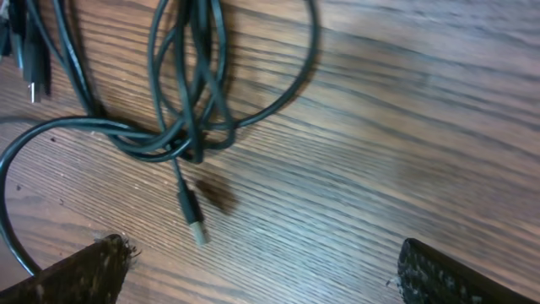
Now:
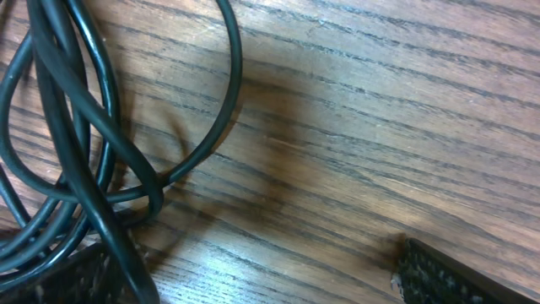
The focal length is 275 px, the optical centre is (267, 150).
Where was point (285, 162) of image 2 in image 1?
[429, 37]
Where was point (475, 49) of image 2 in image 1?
out of view
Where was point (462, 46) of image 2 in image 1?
out of view
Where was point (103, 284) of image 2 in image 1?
on the gripper
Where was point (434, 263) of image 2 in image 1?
on the gripper
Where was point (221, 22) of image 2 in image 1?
out of view
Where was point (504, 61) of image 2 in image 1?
out of view
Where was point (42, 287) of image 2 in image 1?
on the gripper
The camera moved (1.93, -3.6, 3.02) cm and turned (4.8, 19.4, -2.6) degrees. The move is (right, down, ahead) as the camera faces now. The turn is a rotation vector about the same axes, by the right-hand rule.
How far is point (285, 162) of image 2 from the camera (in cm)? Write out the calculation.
In image 1: (429, 37)
Lens distortion: small
Corrected for the turn = (429, 37) rotated by (-4.8, -19.4, 2.6) degrees = (322, 80)
Parallax in y = 80 - 162 = -82 px
Pixels from centre = 80 - 150 = -70 px
Depth = (focal length * move down - pixels from centre * move ahead) / parallax = (275 * (-3.6) - (-70) * 3.02) / (-82) = (-990 - (-211.4)) / (-82) = -778.6 / (-82) = 9.5 cm
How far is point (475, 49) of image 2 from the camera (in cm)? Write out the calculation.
In image 1: out of view, so can't triangulate
Depth ~ 8.5 cm
